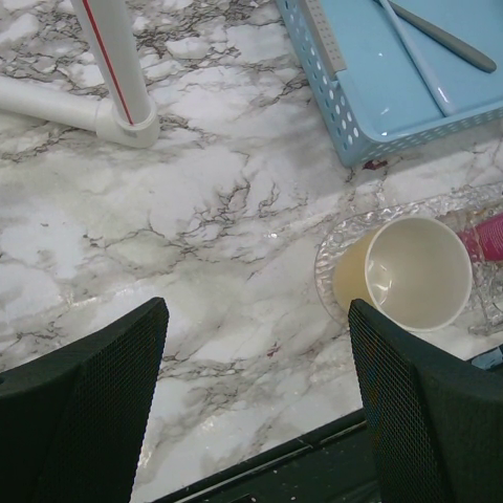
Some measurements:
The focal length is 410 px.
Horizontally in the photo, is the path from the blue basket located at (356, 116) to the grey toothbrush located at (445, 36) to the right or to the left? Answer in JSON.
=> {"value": "right"}
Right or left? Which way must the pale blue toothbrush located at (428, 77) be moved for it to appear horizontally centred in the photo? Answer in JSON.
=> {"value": "left"}
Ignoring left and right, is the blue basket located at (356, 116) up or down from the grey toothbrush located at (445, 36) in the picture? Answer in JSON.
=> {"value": "down"}
